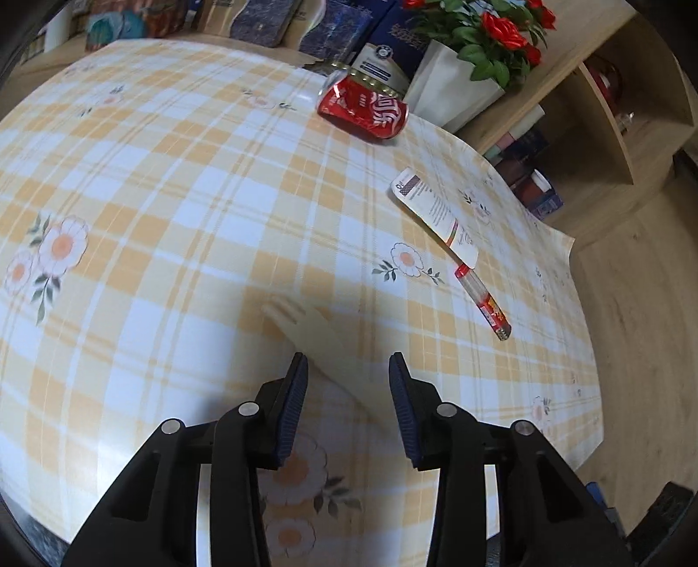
| shallower of pixel (511, 395) and pixel (396, 155) | Pixel (511, 395) |
| pixel (257, 453) depth value | 2.5 inches |
| camera distance pixel (300, 61) minus pixel (230, 117) | 7.9 inches |
| pixel (359, 333) camera range | 6.1 inches |
| lens-to-pixel (410, 186) distance | 9.2 inches |
| Distance (pixel (396, 155), pixel (511, 395)) | 11.4 inches |
